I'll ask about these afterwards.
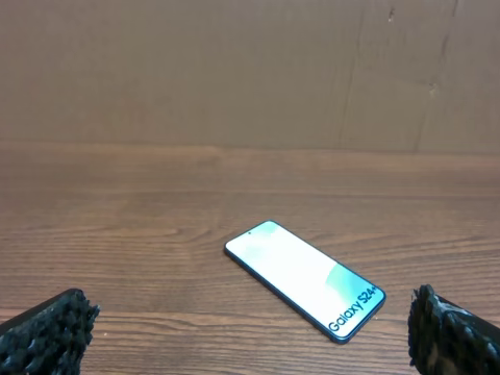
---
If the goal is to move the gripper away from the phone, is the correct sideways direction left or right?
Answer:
left
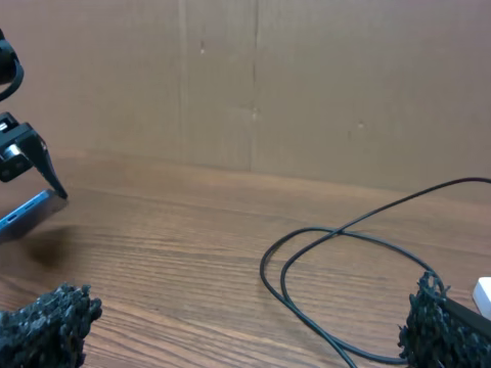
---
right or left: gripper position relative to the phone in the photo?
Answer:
right
